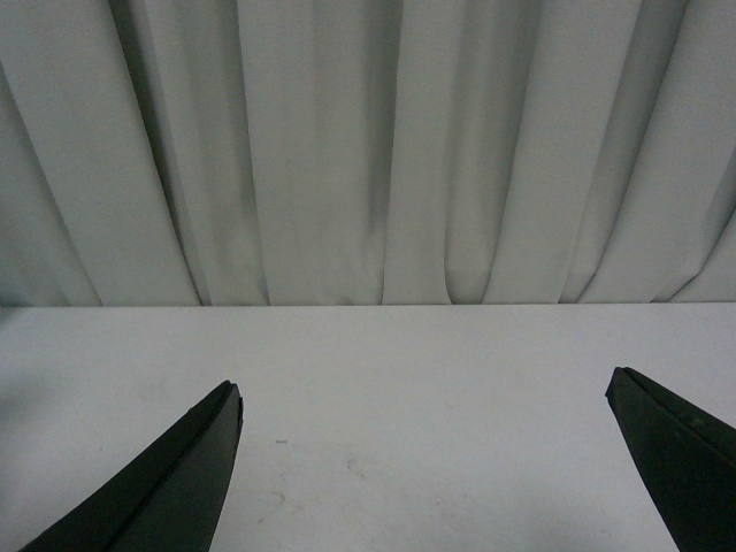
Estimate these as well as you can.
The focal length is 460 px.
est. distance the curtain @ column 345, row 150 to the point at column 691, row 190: 36.0 centimetres
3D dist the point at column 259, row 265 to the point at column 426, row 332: 21.7 centimetres
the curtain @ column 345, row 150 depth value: 45.8 centimetres
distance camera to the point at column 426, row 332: 54.6 centimetres
